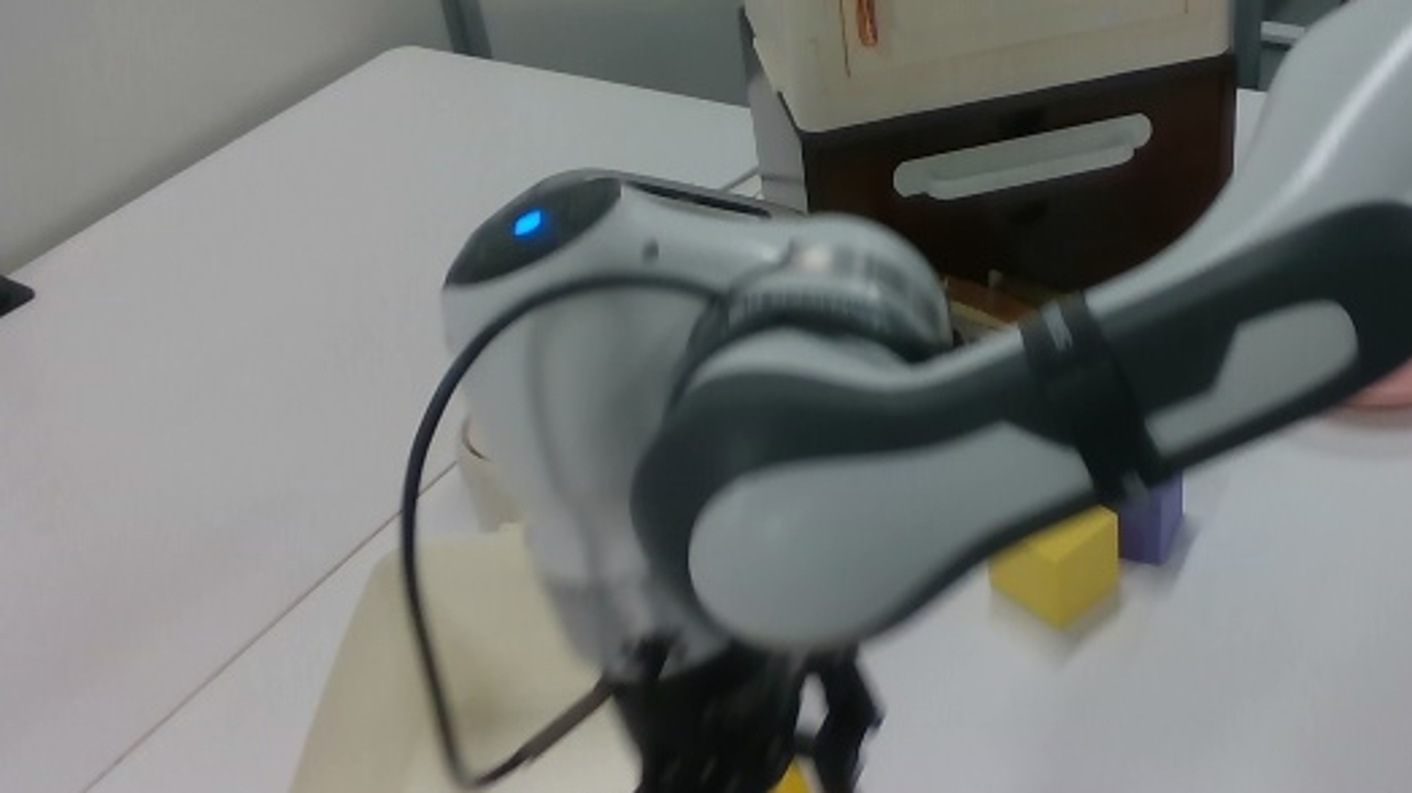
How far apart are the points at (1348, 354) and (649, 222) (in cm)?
23.4
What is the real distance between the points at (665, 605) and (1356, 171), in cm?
29.3
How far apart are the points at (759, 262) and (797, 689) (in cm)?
22.8
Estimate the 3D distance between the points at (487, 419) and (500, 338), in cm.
3.9
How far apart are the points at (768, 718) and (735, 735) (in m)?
0.016
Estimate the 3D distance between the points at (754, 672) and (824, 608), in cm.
17.1
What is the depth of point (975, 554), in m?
0.496
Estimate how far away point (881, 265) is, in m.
0.567
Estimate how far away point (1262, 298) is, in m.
0.470
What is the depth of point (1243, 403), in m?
0.481
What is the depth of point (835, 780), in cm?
73.6
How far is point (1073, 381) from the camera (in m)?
0.474
